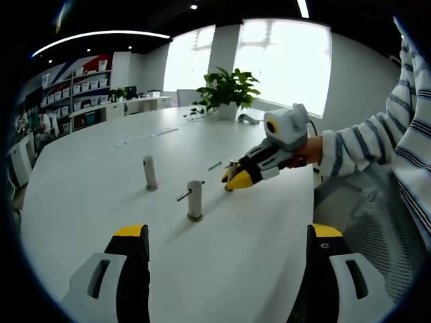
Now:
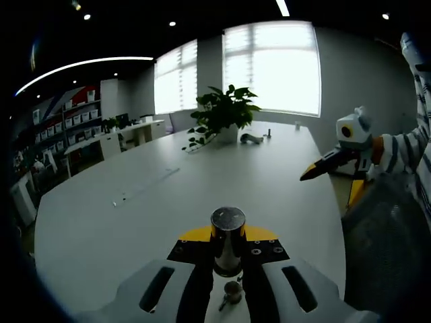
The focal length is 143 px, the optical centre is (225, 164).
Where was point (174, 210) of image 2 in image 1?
[165, 152]
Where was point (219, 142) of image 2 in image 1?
[218, 116]
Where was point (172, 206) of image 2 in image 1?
[164, 150]
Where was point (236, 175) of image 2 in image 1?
[225, 139]
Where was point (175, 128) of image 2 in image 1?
[180, 105]
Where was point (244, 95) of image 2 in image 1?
[247, 80]
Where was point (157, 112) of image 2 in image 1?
[165, 89]
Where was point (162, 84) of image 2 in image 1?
[175, 63]
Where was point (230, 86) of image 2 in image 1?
[236, 69]
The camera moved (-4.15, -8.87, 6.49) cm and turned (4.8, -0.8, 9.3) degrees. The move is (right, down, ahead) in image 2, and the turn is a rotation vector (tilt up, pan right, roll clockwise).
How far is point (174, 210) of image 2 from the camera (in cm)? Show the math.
In image 1: (165, 152)
Lens distortion: too large to triangulate
Depth: about 32.7 cm
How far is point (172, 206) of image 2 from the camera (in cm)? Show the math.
In image 1: (164, 150)
Lens distortion: too large to triangulate
Depth: about 34.2 cm
